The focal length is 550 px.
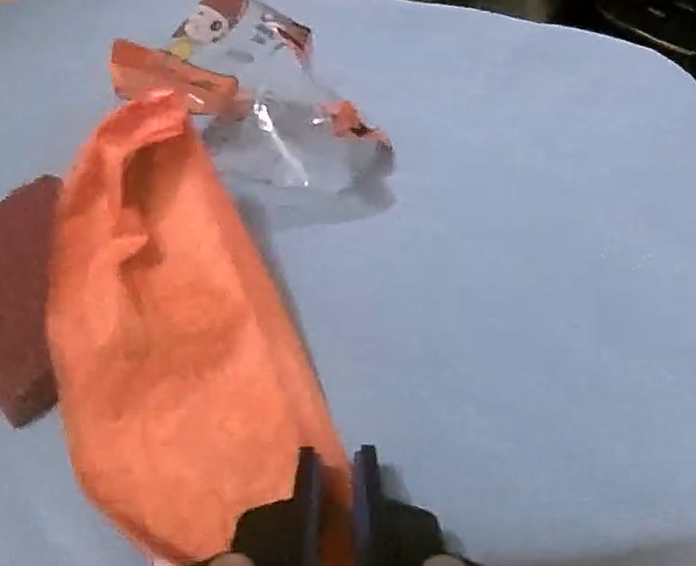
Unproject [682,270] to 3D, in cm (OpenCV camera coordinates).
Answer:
(12.6, -0.7, 18.2)

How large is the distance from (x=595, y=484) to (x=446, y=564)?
0.224 feet

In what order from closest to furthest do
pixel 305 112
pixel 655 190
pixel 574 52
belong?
pixel 305 112 < pixel 655 190 < pixel 574 52

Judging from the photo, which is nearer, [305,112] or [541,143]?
[305,112]

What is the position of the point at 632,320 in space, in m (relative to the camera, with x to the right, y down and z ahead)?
(0.093, 0.011, 0.163)

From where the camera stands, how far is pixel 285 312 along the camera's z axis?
0.516 ft

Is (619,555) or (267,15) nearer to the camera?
(619,555)

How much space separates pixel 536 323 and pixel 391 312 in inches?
1.75

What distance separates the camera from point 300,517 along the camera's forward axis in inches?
3.59

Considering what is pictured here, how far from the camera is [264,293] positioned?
145mm

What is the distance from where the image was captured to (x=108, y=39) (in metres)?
0.285

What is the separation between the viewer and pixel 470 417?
13.7 cm

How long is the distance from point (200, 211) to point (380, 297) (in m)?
0.058

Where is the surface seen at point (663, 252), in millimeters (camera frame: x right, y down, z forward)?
(121, -13, 187)

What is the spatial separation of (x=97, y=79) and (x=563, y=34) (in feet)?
0.959

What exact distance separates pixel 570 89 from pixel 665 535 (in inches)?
9.25

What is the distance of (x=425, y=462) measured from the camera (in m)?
0.128

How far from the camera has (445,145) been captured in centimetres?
22.2

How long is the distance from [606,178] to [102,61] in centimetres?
26.2

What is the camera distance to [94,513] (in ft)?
0.366

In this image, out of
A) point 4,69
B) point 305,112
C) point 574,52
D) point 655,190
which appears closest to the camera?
point 305,112

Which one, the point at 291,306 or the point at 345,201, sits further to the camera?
the point at 345,201

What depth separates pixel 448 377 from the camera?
145 millimetres
